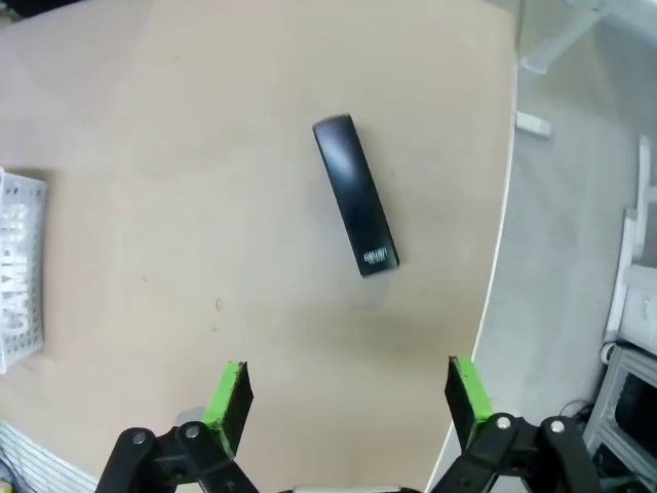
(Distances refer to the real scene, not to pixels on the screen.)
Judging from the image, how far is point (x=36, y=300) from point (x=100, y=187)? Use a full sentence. The segment joining point (x=36, y=300) and point (x=100, y=187) has a length of 15.8cm.
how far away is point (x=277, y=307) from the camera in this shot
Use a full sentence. From where the picture was taken, point (x=277, y=307) is about 30.5cm away.
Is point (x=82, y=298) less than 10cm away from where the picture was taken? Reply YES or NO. NO
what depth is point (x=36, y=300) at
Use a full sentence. The distance between the lens and point (x=36, y=300) is 32.4cm.
